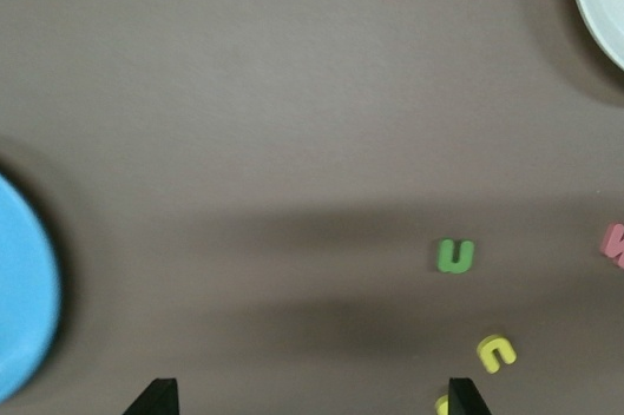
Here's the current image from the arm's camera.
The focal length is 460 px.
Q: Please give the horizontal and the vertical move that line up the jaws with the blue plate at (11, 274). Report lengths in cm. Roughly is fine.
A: left: 21 centimetres, up: 1 centimetre
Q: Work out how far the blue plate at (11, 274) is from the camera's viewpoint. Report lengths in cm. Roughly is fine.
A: 30 centimetres
